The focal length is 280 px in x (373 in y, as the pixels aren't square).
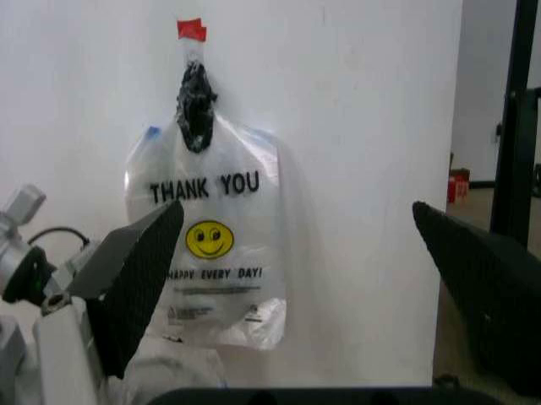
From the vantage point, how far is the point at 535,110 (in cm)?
77.5

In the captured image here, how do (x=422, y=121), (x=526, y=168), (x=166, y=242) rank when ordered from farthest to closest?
1. (x=526, y=168)
2. (x=422, y=121)
3. (x=166, y=242)

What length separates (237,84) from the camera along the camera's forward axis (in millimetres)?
557

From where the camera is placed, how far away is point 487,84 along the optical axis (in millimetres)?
2092

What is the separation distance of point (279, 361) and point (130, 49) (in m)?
0.617

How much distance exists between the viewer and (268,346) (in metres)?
0.537

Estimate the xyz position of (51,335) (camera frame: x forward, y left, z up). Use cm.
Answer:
(6.3, 5.0, -2.3)

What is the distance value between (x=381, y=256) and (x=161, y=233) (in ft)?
1.859

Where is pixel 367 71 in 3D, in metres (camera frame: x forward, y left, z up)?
(0.529, -0.194, 0.194)

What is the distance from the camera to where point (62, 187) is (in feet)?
2.098

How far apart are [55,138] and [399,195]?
0.766 m

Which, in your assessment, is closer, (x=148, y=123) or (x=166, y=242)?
(x=166, y=242)

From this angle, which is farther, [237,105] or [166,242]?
[237,105]

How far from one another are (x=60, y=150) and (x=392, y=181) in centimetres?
73.8

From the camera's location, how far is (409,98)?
0.531 m

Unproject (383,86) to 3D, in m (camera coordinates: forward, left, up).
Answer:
(0.531, -0.226, 0.173)

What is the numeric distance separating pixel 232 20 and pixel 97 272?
1.775 feet

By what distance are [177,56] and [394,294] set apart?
59.7 cm

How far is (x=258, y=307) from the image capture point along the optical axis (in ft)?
1.849

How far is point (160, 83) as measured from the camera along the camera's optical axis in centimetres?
57.3

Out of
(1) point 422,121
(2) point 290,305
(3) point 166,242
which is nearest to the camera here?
(3) point 166,242

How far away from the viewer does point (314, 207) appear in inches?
22.96

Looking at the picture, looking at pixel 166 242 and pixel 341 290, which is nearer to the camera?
pixel 166 242
